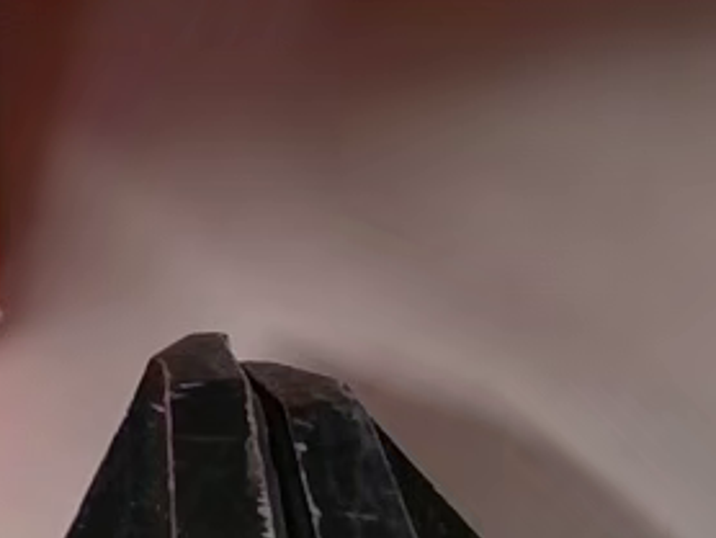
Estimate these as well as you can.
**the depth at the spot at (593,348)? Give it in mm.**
108mm

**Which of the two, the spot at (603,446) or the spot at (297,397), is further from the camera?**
The spot at (603,446)

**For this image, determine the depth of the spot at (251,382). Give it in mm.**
82mm

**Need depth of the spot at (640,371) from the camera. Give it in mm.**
107mm

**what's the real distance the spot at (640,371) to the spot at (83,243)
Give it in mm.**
60mm

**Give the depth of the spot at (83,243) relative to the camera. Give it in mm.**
114mm

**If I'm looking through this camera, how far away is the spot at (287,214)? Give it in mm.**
113mm

